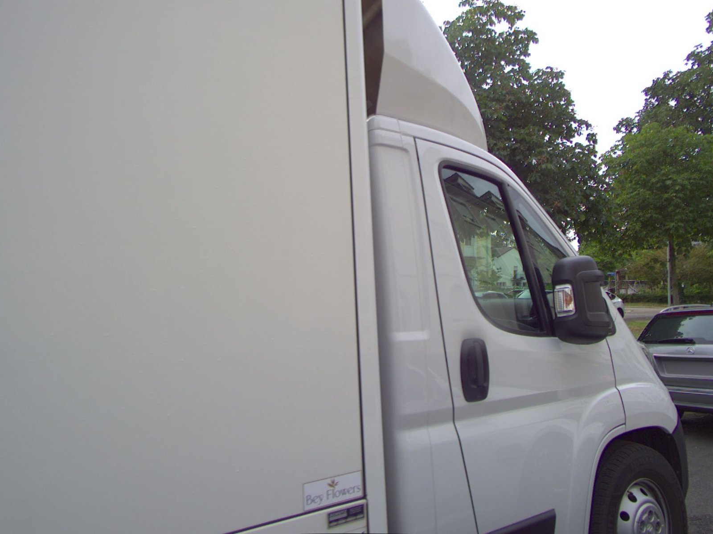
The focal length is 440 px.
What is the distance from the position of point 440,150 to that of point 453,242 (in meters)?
0.37

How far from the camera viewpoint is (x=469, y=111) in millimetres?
2024

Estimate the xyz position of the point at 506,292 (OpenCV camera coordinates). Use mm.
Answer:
(714, 116, 2078)

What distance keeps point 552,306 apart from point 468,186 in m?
0.62

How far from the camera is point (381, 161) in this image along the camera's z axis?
4.68ft

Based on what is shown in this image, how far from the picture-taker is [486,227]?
66.3 inches

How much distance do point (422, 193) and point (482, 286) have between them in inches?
16.2

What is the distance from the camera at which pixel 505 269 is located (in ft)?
5.94

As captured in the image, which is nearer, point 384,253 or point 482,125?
point 384,253

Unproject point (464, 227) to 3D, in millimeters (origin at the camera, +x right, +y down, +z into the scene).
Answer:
(404, -142, 1637)

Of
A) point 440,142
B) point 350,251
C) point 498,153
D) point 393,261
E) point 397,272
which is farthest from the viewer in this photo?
point 498,153

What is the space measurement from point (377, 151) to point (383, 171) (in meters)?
0.06

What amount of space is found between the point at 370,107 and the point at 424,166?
309 millimetres

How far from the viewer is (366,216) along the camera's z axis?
4.85ft

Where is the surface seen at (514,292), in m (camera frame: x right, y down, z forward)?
(0.69, 0.11, 1.90)

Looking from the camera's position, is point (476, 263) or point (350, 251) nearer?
point (350, 251)

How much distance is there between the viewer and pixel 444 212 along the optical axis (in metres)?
1.68

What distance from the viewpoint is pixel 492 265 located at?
1656 millimetres

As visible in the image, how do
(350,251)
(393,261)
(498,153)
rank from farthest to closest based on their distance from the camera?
(498,153)
(393,261)
(350,251)

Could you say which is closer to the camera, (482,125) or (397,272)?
(397,272)

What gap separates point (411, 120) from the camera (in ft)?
5.70

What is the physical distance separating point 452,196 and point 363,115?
1.51 feet

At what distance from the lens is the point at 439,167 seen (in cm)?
166
